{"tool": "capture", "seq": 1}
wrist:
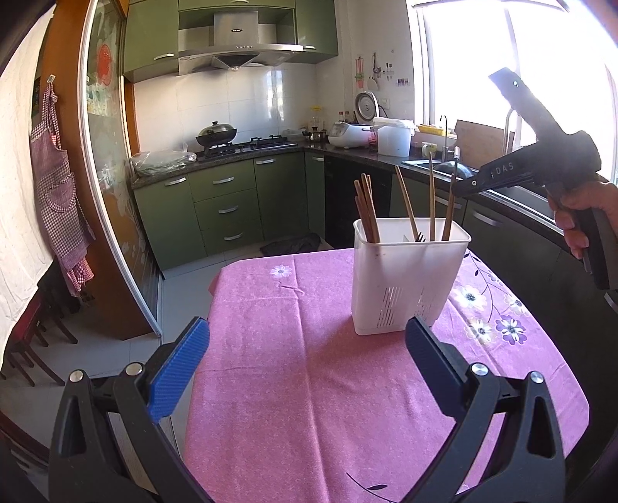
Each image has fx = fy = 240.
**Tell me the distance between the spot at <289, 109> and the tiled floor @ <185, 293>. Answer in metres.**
~1.84 m.

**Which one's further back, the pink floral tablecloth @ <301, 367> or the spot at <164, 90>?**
The spot at <164, 90>.

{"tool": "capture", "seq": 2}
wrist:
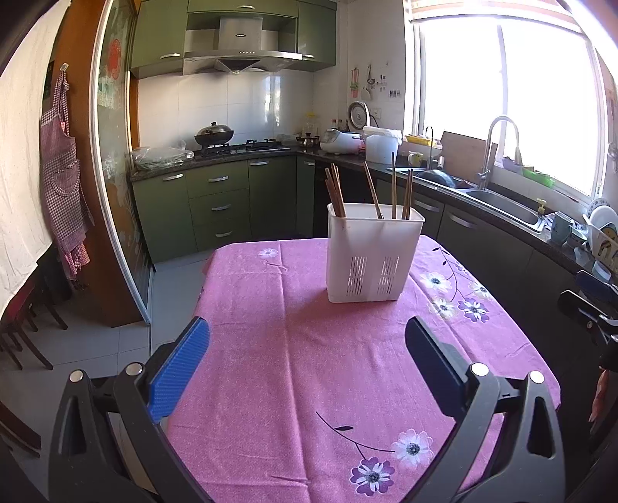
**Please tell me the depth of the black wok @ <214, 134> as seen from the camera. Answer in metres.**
~1.52 m.

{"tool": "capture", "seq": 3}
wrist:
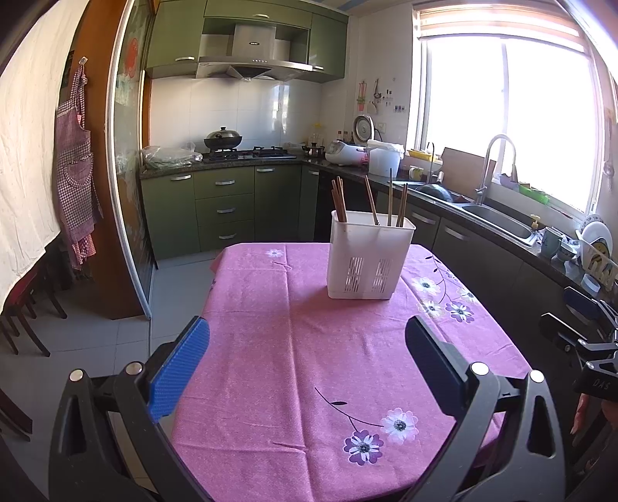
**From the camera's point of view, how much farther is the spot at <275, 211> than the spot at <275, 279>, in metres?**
~1.46 m.

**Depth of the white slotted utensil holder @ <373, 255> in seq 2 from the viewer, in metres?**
~0.35 m.

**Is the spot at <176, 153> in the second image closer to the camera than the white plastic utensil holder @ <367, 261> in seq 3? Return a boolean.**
False

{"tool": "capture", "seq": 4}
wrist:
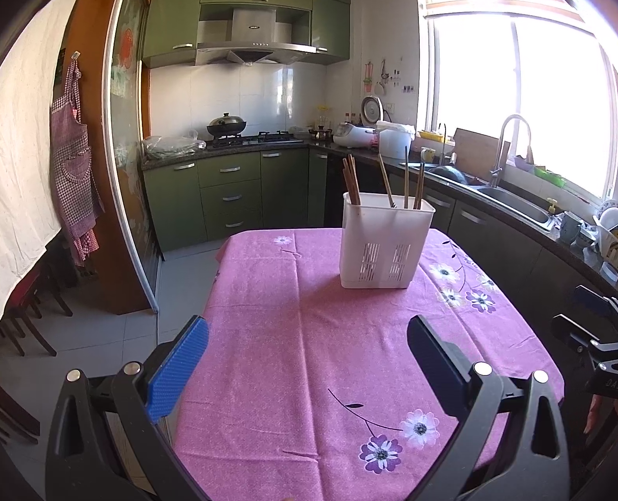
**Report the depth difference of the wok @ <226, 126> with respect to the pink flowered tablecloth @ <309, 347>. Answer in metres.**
~1.25 m.

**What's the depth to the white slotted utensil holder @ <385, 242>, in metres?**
~0.36 m.

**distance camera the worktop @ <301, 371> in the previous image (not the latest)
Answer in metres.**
~0.30 m.

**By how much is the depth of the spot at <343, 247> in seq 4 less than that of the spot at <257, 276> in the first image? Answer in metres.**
0.07 m.

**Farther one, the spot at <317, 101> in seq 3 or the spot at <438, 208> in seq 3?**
The spot at <317, 101> in seq 3.

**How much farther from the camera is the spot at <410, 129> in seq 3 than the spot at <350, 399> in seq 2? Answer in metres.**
1.24 m.

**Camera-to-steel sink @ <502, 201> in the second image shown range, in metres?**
~0.86 m.

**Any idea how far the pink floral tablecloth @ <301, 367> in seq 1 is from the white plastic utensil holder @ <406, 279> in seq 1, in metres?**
~0.17 m.

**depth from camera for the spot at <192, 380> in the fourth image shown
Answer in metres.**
~0.25 m.

